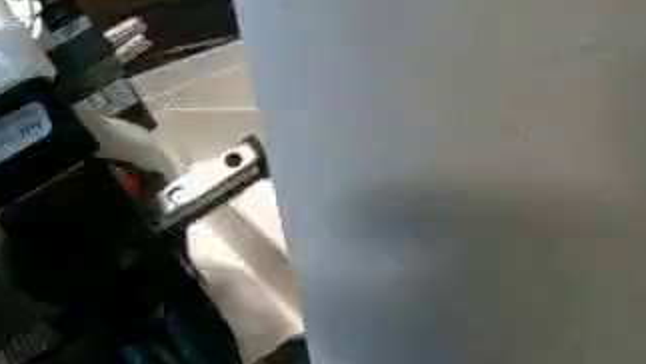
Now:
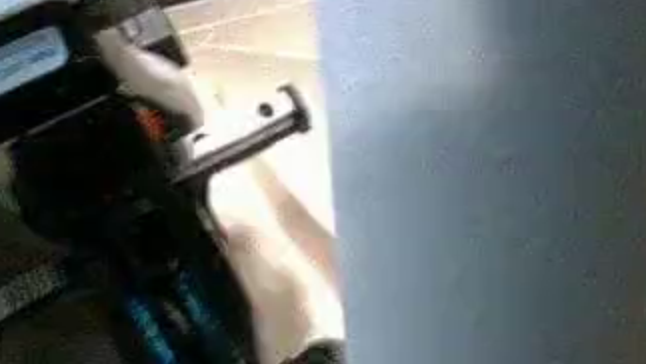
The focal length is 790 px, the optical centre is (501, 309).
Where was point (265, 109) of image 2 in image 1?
[231, 159]
